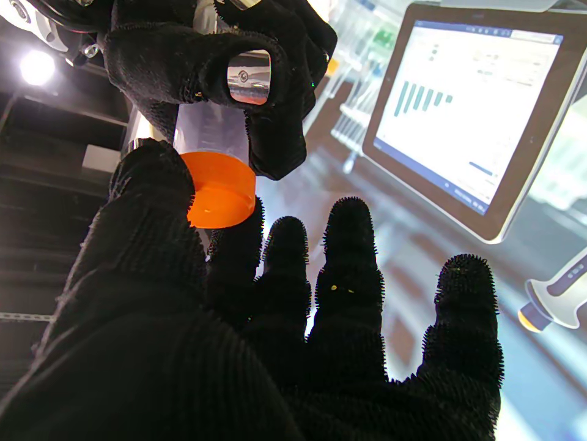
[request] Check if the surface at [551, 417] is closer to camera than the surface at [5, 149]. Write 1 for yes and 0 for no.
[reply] 1
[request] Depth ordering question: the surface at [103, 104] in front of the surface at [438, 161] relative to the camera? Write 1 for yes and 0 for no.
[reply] 0
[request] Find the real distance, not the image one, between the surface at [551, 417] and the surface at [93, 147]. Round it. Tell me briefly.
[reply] Around 492 cm.
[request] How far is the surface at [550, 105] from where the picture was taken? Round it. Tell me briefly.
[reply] 59 cm, roughly.
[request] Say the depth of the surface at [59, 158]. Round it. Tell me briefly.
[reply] Its depth is about 384 cm.
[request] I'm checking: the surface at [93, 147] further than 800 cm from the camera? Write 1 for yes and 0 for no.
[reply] 0
